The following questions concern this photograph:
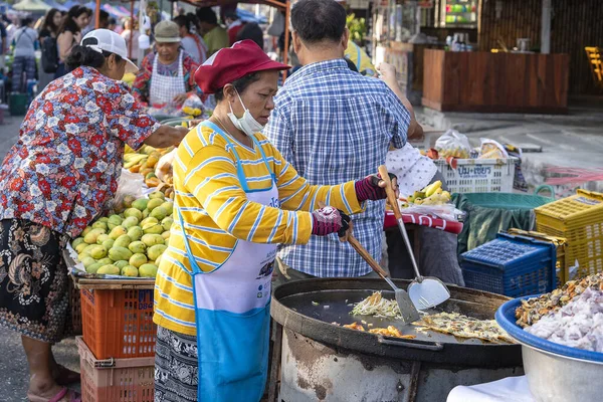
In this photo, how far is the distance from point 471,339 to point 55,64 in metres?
13.9

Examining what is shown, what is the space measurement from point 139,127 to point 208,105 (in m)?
5.25

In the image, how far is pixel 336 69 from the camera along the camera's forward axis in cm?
434

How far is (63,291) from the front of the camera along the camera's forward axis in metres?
5.22

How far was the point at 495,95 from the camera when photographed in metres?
16.8

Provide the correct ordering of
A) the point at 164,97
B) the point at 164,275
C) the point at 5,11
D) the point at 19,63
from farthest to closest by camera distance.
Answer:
1. the point at 5,11
2. the point at 19,63
3. the point at 164,97
4. the point at 164,275

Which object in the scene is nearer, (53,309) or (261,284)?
(261,284)

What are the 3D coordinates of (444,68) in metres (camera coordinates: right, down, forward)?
(2.67, -2.47, 16.81)

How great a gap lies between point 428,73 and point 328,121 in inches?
570

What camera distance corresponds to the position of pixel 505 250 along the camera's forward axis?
5.96 meters

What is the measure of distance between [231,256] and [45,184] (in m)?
1.77

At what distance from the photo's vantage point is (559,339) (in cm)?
268

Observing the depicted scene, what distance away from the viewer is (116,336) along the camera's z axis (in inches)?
182

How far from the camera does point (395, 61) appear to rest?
23.0 meters

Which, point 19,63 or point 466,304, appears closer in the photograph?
point 466,304

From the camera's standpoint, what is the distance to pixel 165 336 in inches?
145

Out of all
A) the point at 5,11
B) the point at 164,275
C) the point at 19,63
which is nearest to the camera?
the point at 164,275

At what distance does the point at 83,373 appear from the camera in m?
5.00

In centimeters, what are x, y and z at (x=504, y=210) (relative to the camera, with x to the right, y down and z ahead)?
(159, 8, 708)

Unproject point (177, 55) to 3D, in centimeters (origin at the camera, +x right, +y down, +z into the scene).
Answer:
(-129, -151, 937)

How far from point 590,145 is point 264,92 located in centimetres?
1078

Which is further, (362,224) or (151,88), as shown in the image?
(151,88)

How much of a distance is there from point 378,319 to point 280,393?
1.72 feet
